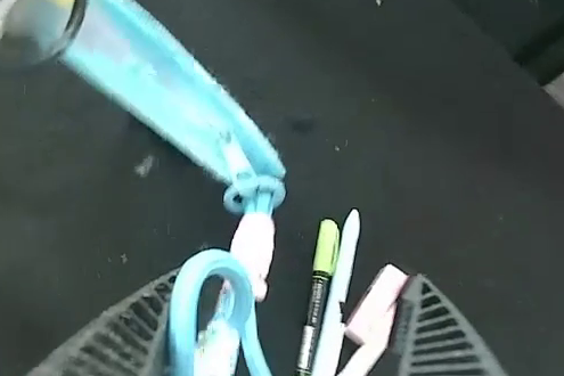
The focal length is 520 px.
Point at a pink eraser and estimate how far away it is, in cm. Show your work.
Pixel: (382, 294)
Edge pixels: (353, 339), (398, 268)
Apparent size = sqrt((398 - 353)^2 + (339 - 268)^2) = 84 px
Actual size: about 6.3 cm
Distance = focal length * actual size / apparent size = 520 * 6.3 / 84 = 39.0 cm
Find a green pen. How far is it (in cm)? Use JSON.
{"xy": [326, 248], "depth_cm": 37.3}
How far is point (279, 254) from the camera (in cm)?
37.2
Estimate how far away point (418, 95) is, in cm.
43.7
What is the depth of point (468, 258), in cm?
38.8
